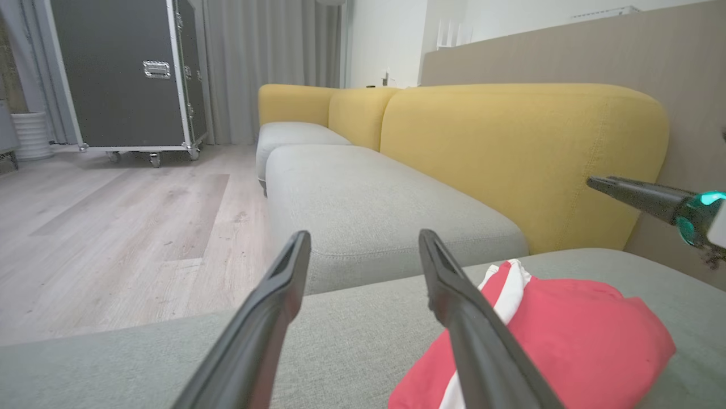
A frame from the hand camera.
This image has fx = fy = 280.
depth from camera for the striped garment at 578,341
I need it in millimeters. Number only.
218
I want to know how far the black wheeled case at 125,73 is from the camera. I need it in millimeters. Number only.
1740
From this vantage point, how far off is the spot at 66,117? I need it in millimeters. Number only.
2419
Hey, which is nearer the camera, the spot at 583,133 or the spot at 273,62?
spot at 583,133
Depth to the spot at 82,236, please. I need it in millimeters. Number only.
1077
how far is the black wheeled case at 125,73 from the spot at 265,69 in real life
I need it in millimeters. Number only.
1434
